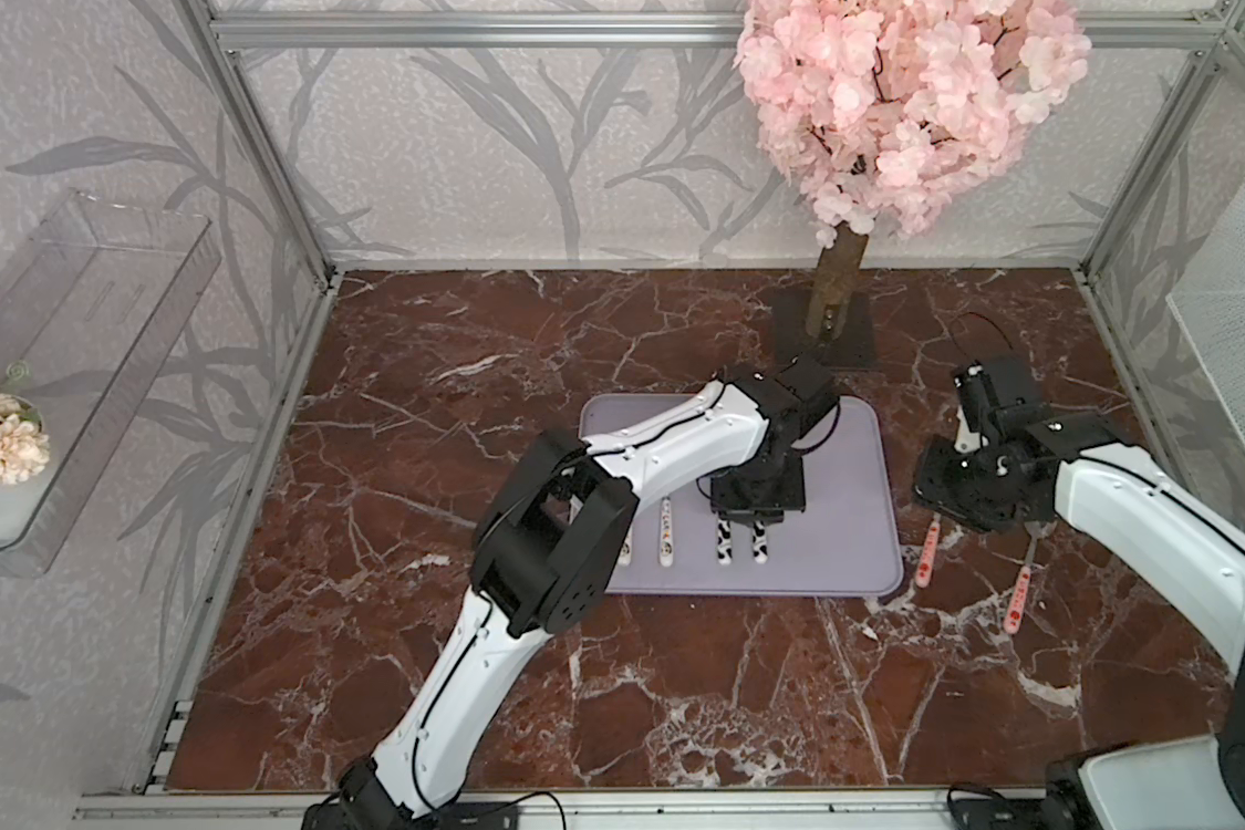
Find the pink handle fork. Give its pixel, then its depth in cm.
(923, 579), 91.0 cm
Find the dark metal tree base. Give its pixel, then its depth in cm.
(796, 346), 113.1 cm
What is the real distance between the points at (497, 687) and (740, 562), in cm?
36.7
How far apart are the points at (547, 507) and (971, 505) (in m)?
0.40
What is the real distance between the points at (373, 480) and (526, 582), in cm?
50.6
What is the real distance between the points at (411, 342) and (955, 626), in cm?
78.7
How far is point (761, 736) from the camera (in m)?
0.82
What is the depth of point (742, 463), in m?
0.72
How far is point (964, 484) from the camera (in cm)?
75.6
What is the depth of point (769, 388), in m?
0.74
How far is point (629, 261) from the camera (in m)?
1.27
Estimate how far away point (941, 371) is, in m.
1.12
